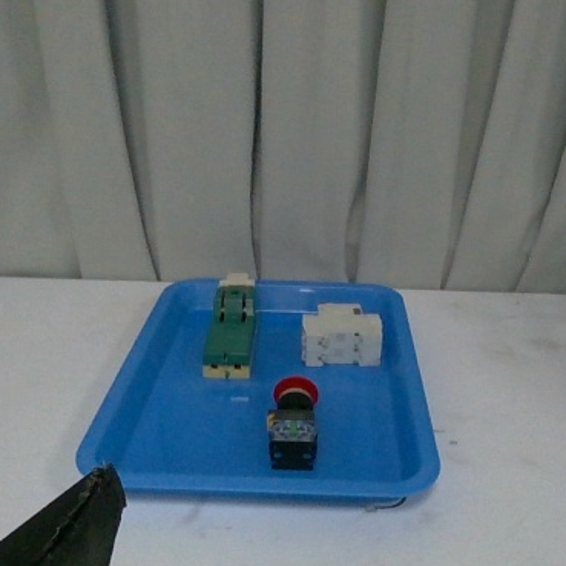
Prompt: My fingers vs the blue tray at 177,431: how far apart, left to right in cm?
Response: left: 11.6

Prompt: How much further along its pointing direction must the tool tip go to reach the level of the blue tray at 177,431 in cm? Digits only.
Response: 33.3

